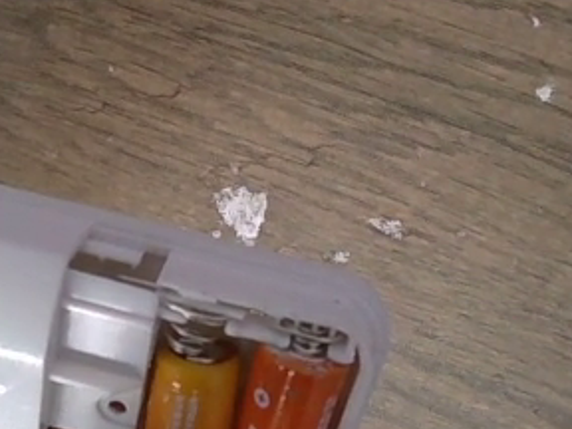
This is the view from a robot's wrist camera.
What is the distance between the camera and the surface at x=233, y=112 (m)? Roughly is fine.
About 0.23 meters from the camera.
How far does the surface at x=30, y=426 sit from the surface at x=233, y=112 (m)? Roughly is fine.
Looks like 0.15 meters.
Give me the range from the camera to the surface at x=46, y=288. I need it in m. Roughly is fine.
Roughly 0.08 meters.
